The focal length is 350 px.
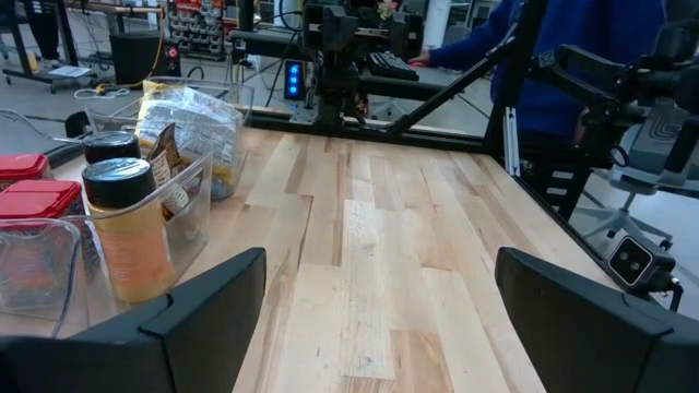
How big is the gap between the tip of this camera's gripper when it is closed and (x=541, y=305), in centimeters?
4.4

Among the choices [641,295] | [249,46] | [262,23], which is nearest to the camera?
[641,295]

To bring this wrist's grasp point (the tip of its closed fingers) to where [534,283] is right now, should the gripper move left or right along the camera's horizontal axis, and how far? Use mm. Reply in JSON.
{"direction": "right", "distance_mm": 35}

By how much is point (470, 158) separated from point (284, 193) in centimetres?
42.2

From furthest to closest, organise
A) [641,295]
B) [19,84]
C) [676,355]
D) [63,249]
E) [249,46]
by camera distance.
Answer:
[19,84]
[249,46]
[641,295]
[63,249]
[676,355]

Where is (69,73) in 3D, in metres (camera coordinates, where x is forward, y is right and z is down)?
(3.629, -2.939, -1.310)

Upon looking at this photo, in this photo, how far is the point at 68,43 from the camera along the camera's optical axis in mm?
3866

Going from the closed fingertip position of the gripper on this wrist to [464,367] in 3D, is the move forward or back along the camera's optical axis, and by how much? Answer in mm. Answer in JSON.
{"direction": "forward", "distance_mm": 168}

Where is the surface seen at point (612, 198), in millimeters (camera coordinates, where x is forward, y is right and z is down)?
(2280, 1689, -11)

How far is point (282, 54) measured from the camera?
1.142 m

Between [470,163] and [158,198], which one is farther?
[470,163]

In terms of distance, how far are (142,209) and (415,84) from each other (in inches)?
40.79

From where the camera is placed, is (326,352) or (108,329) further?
(326,352)

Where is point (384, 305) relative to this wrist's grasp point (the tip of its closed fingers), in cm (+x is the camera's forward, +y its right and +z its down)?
(22.0, 2.0, 7.9)

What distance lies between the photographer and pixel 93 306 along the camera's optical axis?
0.288 m

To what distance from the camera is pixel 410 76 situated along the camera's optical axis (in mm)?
1165

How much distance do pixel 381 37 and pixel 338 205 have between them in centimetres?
27.4

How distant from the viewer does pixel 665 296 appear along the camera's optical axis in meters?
0.368

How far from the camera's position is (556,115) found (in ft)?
2.826

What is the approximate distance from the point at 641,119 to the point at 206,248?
865mm

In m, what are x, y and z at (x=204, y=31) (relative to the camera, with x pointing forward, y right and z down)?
(5.851, -2.465, -2.815)

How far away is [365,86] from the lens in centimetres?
116.5

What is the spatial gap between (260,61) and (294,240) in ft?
3.702

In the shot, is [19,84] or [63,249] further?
[19,84]

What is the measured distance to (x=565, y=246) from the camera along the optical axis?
465 millimetres

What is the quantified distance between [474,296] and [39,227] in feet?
1.191

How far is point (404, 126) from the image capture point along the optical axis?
75.2cm
